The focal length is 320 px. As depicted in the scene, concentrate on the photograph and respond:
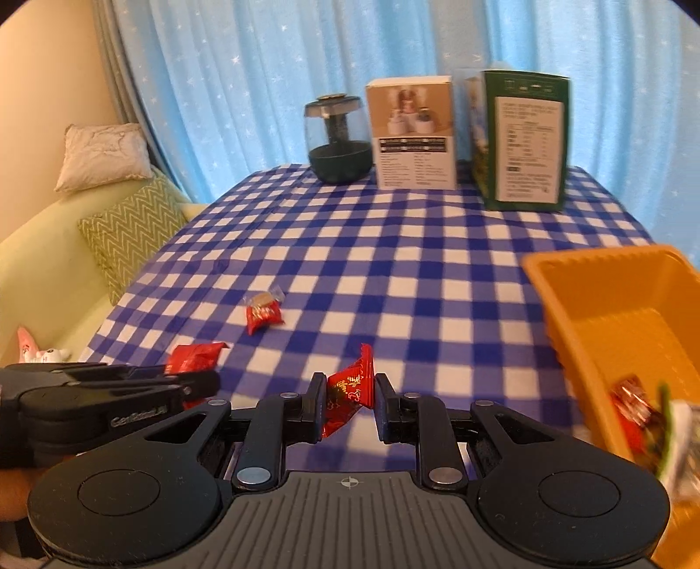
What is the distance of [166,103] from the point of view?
1.016m

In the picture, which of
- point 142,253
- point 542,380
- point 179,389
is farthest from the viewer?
point 142,253

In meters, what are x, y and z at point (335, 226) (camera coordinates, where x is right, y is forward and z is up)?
(-0.018, 0.458, 0.109)

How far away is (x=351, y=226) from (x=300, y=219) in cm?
9.2

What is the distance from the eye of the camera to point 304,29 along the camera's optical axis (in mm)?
635

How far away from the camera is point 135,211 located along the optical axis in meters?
1.016

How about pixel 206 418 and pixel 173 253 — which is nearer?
pixel 206 418

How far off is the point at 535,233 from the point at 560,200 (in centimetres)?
9.3

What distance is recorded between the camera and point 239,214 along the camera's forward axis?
0.559 metres

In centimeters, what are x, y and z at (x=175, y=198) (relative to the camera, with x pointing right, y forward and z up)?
(-73.4, 120.9, 44.7)

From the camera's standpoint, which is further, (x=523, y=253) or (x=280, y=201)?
(x=280, y=201)

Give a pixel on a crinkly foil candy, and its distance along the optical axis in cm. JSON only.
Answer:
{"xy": [350, 389], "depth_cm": 13.5}

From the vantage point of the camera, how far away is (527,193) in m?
0.394

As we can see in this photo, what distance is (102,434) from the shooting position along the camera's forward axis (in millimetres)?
96

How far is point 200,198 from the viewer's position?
4.382 feet

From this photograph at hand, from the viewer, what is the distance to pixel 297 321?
326 mm

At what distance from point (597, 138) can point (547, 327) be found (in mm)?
589

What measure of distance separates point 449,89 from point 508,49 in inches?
13.65
